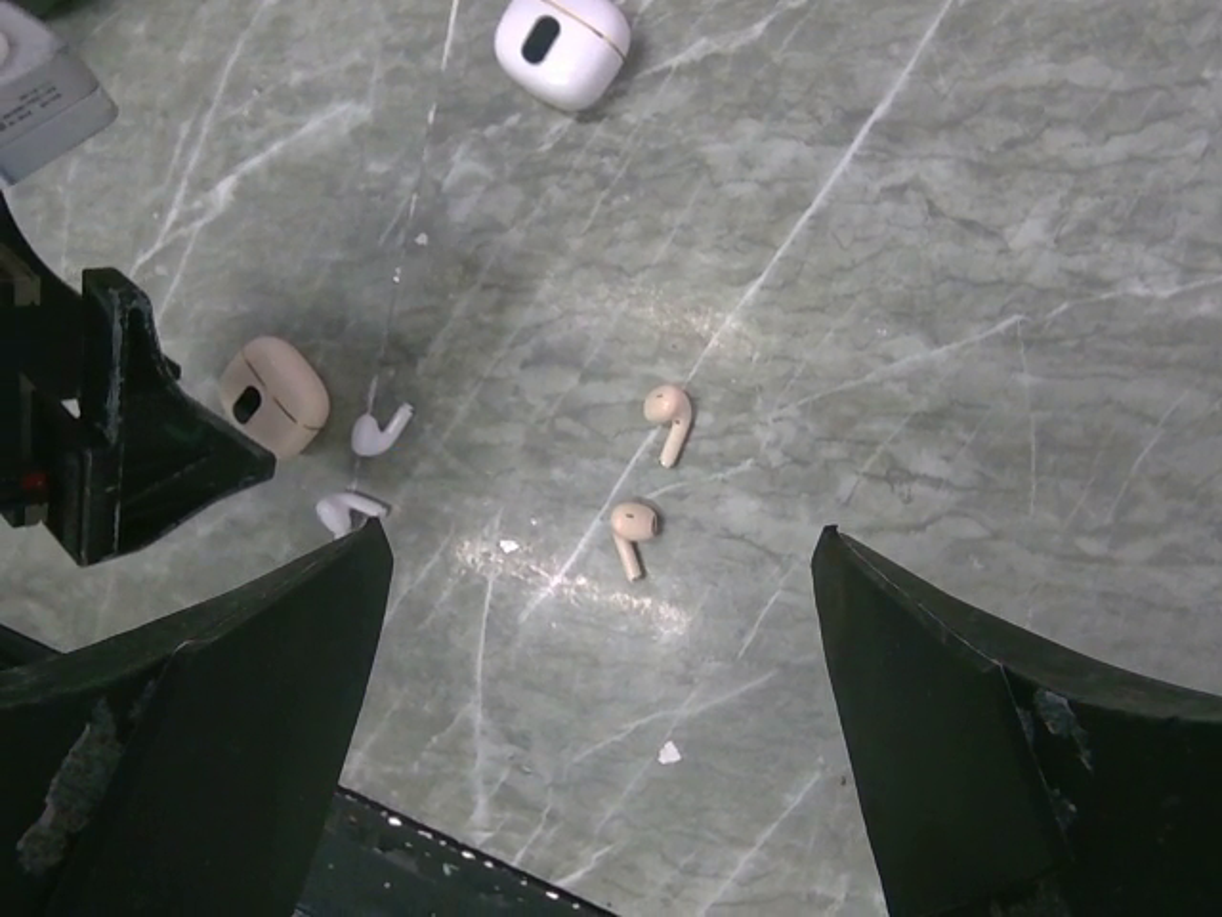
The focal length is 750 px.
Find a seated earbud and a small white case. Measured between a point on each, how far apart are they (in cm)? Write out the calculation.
Seated earbud: at (371, 440), depth: about 33.4 cm
Small white case: at (562, 48), depth: about 29.0 cm
Gap in the image plane: about 17.5 cm
Depth gap = 33.4 - 29.0 = 4.4 cm
Total distance = sqrt(gap in the image plane^2 + depth gap^2) = sqrt(17.5^2 + 4.4^2) = 18.0 cm
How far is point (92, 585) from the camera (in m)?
0.402
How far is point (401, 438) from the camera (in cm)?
33.9
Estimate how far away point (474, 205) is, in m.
0.328
